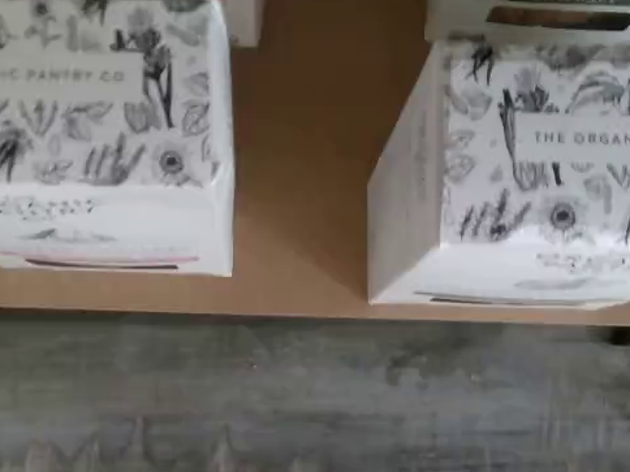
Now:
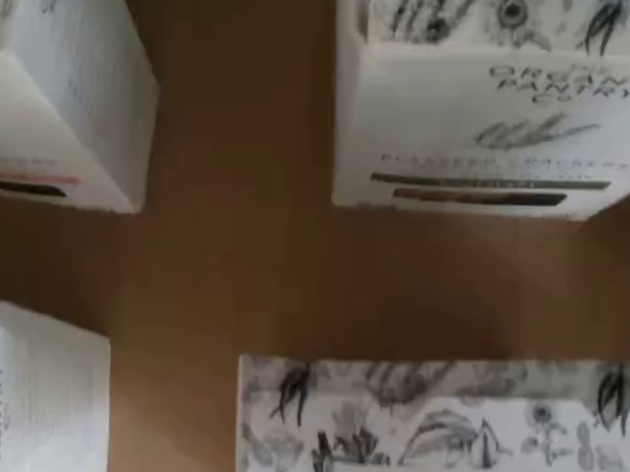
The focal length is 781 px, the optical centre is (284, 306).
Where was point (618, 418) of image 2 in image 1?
out of view
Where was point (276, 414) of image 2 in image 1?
[470, 76]
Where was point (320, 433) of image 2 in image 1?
[505, 90]
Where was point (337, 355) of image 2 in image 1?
hidden
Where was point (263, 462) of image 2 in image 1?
[461, 111]
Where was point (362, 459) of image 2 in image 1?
[537, 109]
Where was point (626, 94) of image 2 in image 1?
out of view
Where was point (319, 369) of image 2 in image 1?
[500, 47]
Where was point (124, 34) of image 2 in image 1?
out of view
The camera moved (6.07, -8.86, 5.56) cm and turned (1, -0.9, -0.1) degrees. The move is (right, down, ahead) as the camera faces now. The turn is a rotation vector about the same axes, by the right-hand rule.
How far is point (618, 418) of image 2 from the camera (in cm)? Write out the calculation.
Match in image 1: out of view, so can't triangulate
Estimated depth ≈ 17.9 cm
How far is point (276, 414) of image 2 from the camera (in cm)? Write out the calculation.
Match in image 1: (470, 76)
Lens distortion: small
With the camera's turn undone = (470, 76) rotated by (-1, 0.9, 0.1) degrees = (482, 90)
Shift in y = 90 - 414 = -324 px
Pixels from centre = 90 - 306 = -216 px
Depth = (focal length · move down - pixels from centre · move ahead) / shift = (781 · (-8.86) - (-216) · 5.56) / (-324) = (-6919.66 - (-1200.96)) / (-324) = -5718.7 / (-324) = 17.7 cm
